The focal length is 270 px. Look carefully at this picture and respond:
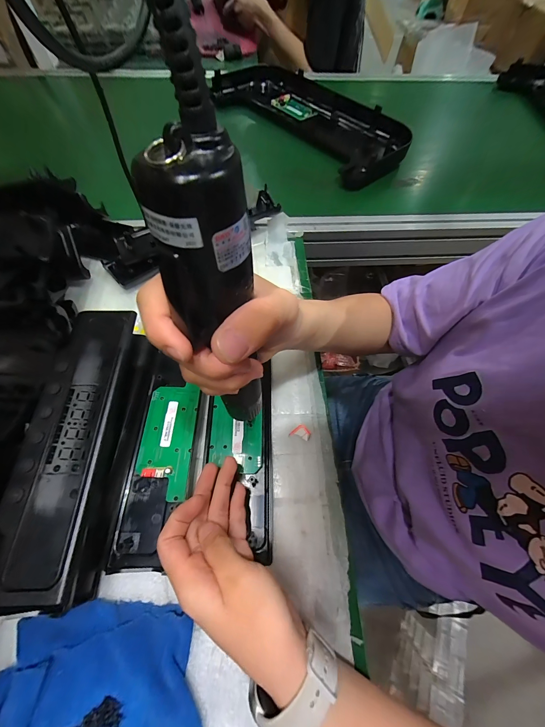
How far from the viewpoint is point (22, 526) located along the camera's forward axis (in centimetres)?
20.2

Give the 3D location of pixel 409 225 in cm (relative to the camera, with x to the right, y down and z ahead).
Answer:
(23.8, -24.0, 47.1)

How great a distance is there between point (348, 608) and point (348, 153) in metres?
0.755

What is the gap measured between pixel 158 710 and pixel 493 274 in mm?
424

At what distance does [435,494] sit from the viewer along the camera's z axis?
262 mm

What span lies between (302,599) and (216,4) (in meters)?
1.807

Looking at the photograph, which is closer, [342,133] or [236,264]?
[236,264]

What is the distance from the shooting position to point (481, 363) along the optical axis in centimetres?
22.7

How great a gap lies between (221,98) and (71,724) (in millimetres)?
1031

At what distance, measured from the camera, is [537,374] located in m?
0.186

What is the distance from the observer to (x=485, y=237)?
494 millimetres

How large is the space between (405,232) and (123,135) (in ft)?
3.654

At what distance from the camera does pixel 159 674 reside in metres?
0.207

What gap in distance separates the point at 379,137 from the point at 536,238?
0.561 metres

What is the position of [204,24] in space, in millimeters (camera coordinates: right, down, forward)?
(-266, -1327, 1060)

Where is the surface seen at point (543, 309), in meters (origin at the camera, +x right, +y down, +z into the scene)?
(0.193, -0.038, 0.192)

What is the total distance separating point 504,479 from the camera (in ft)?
0.669

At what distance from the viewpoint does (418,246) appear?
20.06 inches

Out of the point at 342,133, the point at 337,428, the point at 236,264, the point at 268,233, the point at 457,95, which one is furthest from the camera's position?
the point at 457,95

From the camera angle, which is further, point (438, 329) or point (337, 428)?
point (337, 428)

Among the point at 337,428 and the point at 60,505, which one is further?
the point at 337,428

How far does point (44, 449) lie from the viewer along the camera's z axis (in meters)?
0.224

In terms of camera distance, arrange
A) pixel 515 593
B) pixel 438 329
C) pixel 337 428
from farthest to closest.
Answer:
pixel 337 428, pixel 438 329, pixel 515 593
